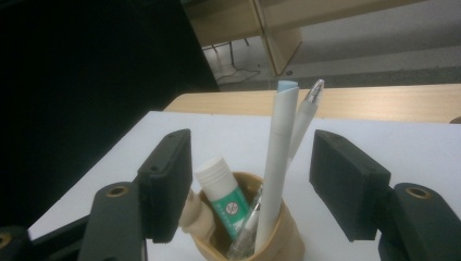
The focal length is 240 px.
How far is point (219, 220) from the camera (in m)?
0.181
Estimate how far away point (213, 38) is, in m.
1.809
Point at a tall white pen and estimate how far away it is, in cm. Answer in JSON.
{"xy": [285, 100], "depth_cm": 12.5}
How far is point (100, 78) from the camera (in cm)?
109.9
